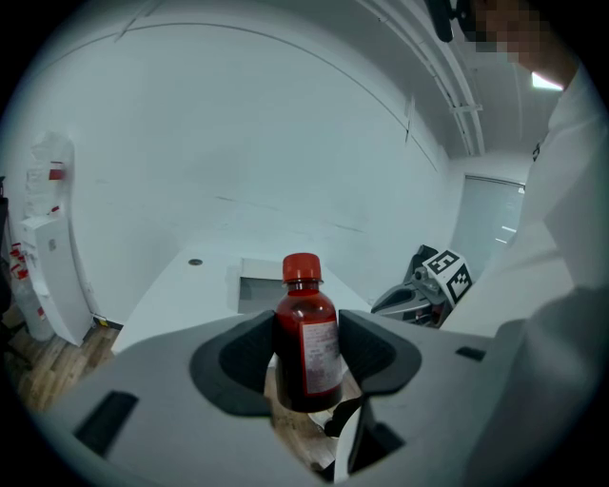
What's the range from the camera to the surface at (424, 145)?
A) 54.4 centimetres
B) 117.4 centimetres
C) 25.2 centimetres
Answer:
B
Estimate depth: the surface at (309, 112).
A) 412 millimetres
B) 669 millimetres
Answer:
B
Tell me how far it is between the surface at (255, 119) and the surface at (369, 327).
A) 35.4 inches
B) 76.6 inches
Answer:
A
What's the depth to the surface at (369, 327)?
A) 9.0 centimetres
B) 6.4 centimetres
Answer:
B
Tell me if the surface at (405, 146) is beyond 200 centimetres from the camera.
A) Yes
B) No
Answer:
B
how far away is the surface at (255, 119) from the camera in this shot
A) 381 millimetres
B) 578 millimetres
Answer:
B
